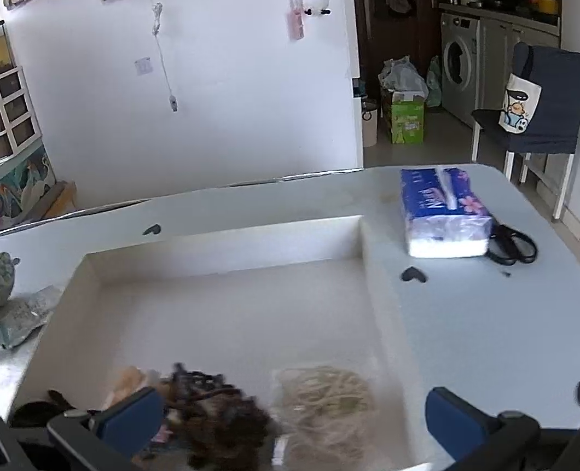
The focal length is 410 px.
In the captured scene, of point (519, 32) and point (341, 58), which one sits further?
point (519, 32)

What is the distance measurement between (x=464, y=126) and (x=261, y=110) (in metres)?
1.97

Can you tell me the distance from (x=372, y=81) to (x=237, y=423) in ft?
9.30

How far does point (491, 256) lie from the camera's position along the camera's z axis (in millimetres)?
405

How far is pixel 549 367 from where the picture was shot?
0.930ft

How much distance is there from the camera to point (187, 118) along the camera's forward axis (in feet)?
4.38

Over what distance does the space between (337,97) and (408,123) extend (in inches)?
51.00

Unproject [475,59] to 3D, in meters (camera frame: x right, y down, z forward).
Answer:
(1.205, -1.207, 2.338)

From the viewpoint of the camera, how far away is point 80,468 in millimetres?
62

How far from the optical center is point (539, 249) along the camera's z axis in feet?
1.34

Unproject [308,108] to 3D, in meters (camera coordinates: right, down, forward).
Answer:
(0.062, -0.433, 1.333)

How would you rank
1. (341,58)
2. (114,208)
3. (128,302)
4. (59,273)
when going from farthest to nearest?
1. (341,58)
2. (114,208)
3. (59,273)
4. (128,302)

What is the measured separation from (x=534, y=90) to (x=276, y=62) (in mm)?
953

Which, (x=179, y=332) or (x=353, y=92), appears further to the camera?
(x=353, y=92)

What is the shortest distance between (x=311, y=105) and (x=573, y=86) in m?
1.06

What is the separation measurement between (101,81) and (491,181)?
4.098ft

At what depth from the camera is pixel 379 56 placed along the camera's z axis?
3019 millimetres

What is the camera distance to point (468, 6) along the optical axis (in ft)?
7.39

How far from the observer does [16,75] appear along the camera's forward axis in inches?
44.36

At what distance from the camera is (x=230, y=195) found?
1.961 feet

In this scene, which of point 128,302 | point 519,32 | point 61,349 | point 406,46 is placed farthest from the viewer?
point 406,46

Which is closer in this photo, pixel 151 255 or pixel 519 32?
pixel 151 255

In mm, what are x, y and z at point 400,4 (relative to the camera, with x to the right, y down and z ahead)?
(863, -1889, 2823)
